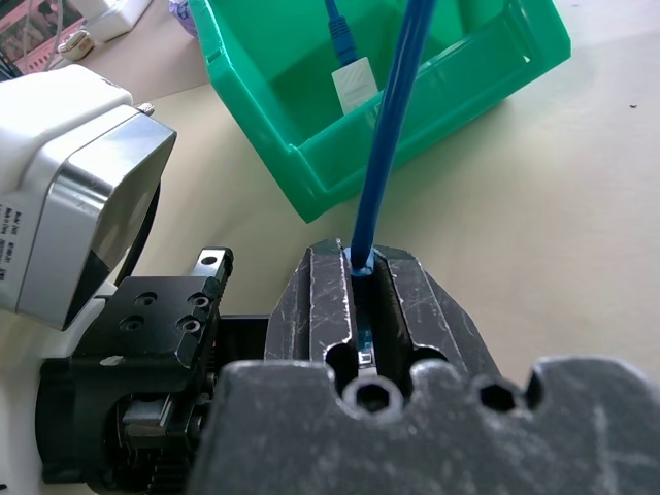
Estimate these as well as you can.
Question: Camera distance of the surface at <125, 440>?
A: 0.043 m B: 0.101 m C: 0.155 m D: 0.066 m
Answer: B: 0.101 m

Question: Distance from the surface at <319, 169> to the surface at <484, 461>?
A: 0.137 m B: 0.237 m C: 0.412 m D: 0.079 m
Answer: A: 0.137 m

Question: Which is further off, the surface at <484, 461> or the surface at <319, 169>?
A: the surface at <319, 169> B: the surface at <484, 461>
Answer: A: the surface at <319, 169>

Question: Which is nearer in depth, the surface at <553, 296> or the surface at <261, 144>?
A: the surface at <261, 144> B: the surface at <553, 296>
Answer: B: the surface at <553, 296>

Question: Give me the depth of the surface at <614, 257>.
A: 0.133 m B: 0.239 m
Answer: A: 0.133 m

Question: depth from camera for the surface at <58, 301>
A: 0.059 m B: 0.086 m C: 0.040 m
Answer: B: 0.086 m

Question: Give the 3D distance separating the surface at <614, 257> and the surface at <125, 440>.
A: 0.156 m B: 0.331 m C: 0.074 m D: 0.035 m
Answer: A: 0.156 m

